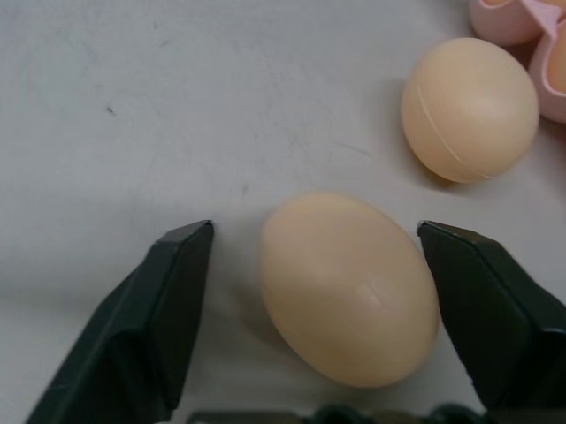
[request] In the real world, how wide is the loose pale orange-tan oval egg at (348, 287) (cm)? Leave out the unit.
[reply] 5
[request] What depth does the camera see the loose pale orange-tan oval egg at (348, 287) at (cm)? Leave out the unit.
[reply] 7
